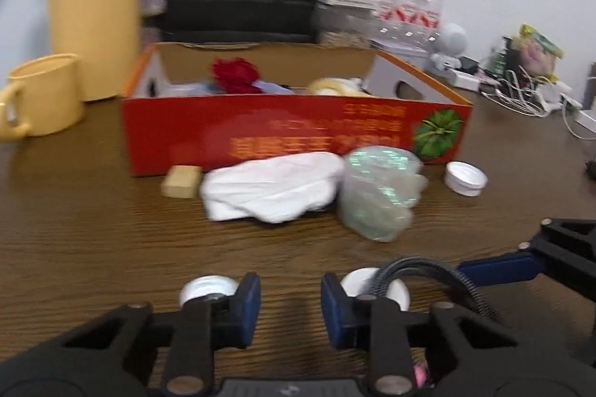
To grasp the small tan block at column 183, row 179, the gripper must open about 2.9 centimetres.
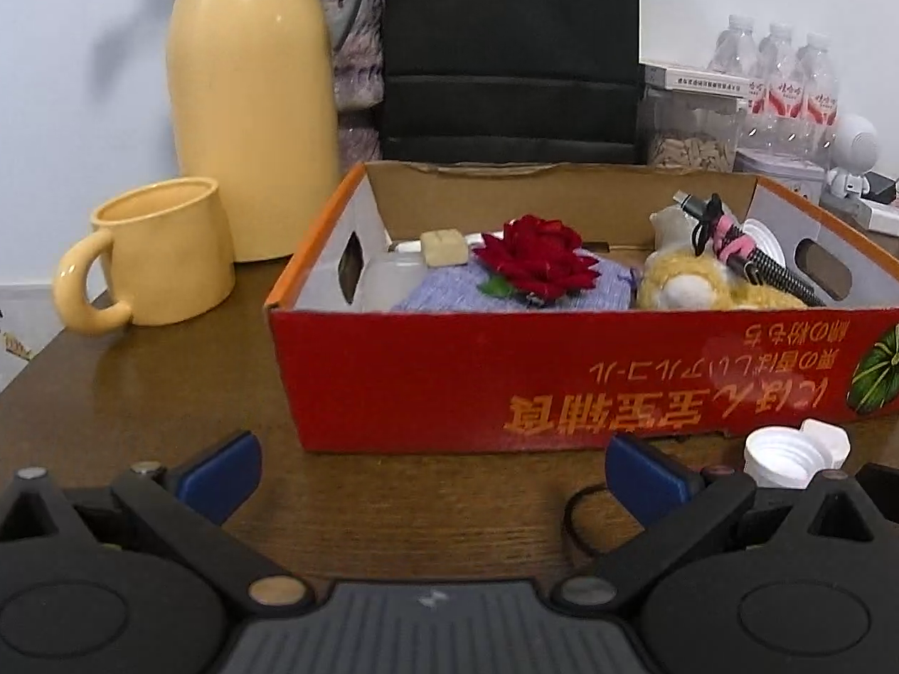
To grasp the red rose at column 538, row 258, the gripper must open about 5.0 centimetres.
